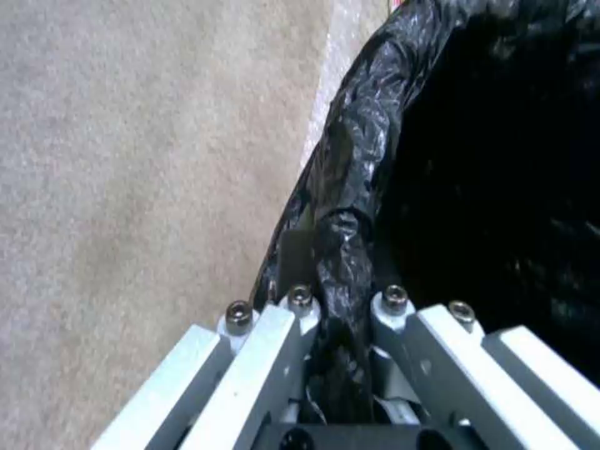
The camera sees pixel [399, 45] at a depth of 0.141 m.
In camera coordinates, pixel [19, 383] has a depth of 0.251 m.
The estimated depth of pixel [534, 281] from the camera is 0.216 m.
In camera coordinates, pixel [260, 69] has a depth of 0.408 m.
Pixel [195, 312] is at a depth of 0.314 m.
